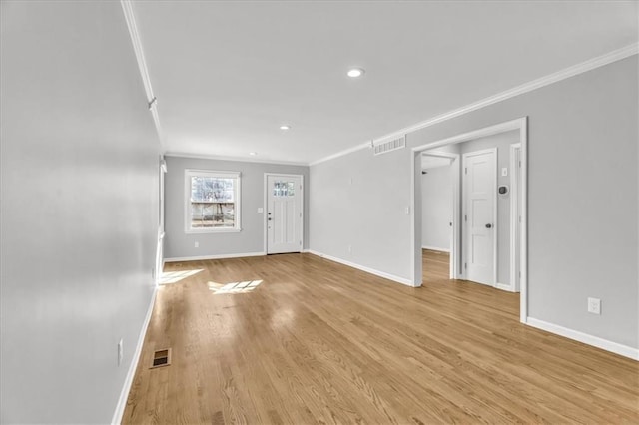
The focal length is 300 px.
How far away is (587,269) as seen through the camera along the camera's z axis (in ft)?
8.78

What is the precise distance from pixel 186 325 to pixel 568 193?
12.8 ft

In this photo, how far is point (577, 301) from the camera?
2.74m

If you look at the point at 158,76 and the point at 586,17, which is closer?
the point at 586,17

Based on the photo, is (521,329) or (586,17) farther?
(521,329)

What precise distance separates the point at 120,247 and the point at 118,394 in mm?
811

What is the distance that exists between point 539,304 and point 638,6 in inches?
98.3

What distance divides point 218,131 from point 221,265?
286cm

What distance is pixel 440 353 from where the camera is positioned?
248 cm

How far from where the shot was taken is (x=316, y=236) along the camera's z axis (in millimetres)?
7828

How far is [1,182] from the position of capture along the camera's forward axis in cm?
60

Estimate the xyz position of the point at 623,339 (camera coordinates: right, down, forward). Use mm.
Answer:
(2460, 1030, 2451)

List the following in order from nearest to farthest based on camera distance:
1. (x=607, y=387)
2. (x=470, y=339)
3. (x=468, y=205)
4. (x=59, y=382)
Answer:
(x=59, y=382) → (x=607, y=387) → (x=470, y=339) → (x=468, y=205)

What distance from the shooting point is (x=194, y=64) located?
105 inches

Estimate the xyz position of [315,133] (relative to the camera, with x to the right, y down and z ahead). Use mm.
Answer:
(-75, -1320, 5039)

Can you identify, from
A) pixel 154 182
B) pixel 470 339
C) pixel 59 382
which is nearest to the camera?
pixel 59 382

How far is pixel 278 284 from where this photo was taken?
477cm

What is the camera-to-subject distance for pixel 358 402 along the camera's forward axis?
72.9 inches

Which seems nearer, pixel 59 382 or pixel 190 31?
pixel 59 382

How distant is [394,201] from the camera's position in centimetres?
499

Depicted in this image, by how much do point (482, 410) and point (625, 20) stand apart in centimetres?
276

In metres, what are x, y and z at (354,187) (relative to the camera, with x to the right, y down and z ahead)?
(0.71, -0.51, 6.11)

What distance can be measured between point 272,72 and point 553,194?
2917 millimetres
